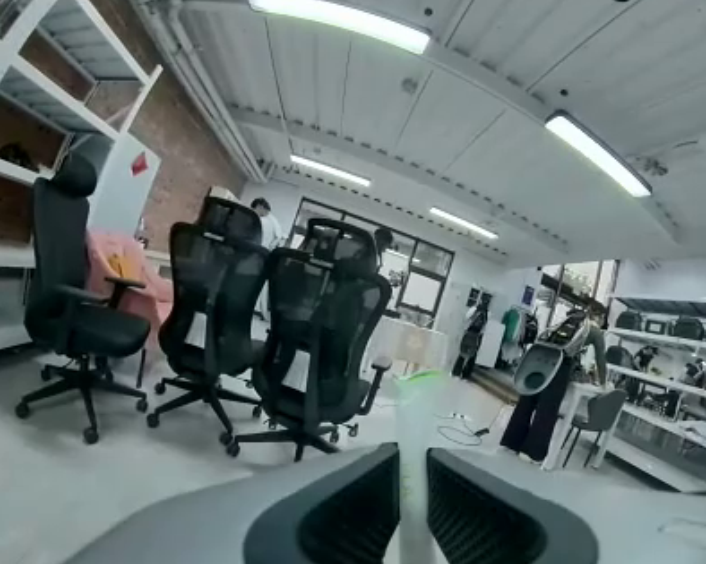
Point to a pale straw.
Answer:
[416, 563]

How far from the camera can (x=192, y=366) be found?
1199 mm

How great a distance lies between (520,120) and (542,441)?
2.845m

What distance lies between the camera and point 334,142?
3607 mm

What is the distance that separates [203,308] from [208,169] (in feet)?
11.417

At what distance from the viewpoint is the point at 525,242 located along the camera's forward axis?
160.12 inches

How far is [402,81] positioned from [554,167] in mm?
1824

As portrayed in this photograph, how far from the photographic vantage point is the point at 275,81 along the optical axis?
2768mm

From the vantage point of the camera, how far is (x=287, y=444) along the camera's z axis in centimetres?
135.7

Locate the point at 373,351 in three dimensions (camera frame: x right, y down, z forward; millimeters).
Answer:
(217, 782, 2954)

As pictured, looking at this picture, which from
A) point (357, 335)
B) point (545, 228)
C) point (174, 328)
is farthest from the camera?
point (545, 228)

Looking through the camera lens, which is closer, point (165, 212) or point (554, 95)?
point (554, 95)

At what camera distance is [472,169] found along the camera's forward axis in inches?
124.69

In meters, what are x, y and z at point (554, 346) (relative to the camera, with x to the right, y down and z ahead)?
(1.530, 0.473, 1.659)

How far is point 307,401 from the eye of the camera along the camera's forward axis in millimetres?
1004

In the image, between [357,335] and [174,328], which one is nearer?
[357,335]

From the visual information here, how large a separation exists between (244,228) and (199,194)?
3.357 metres

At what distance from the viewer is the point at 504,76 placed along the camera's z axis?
5.484 feet
